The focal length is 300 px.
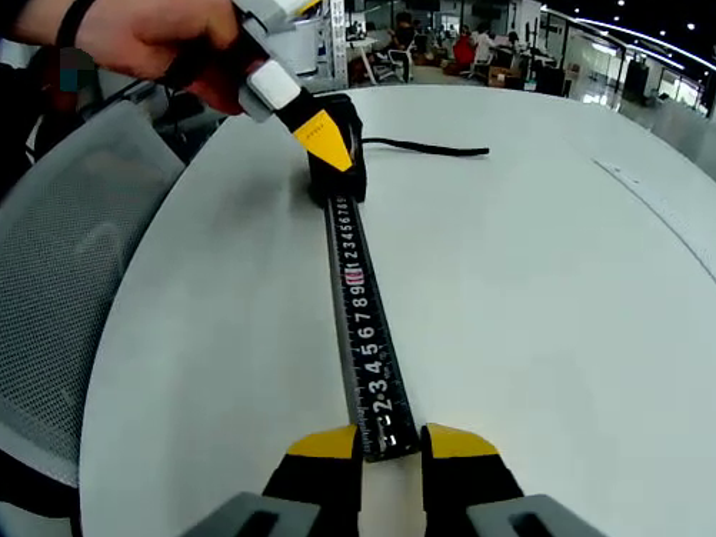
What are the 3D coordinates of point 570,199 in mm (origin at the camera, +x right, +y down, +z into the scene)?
(212, -74, 244)

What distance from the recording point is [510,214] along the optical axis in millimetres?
230

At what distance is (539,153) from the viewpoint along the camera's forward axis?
32.2cm

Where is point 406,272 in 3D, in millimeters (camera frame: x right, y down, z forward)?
(31, 2, 194)

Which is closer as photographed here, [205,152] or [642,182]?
[642,182]

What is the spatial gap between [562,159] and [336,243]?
0.33 m

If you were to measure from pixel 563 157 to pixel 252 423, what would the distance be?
44.0 centimetres

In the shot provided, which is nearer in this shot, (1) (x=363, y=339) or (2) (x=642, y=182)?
(1) (x=363, y=339)

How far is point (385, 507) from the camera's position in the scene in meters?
0.10

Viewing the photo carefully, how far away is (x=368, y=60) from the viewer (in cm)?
348.8

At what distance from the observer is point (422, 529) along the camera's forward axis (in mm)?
89

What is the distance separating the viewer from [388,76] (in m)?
3.71

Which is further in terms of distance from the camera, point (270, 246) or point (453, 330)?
point (270, 246)

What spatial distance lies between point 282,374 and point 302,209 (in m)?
0.15

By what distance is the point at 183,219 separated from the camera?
279 mm

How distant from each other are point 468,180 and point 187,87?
26.4cm

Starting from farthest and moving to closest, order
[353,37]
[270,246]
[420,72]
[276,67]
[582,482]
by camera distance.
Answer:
[420,72], [353,37], [270,246], [276,67], [582,482]

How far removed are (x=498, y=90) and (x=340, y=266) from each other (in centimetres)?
70.5

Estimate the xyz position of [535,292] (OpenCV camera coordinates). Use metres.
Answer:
(0.114, 0.014, 0.170)

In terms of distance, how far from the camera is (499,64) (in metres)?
3.54

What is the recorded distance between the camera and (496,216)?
22.9 cm

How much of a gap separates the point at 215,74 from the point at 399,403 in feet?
0.77

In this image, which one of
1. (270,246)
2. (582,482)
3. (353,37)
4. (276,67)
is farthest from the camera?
(353,37)
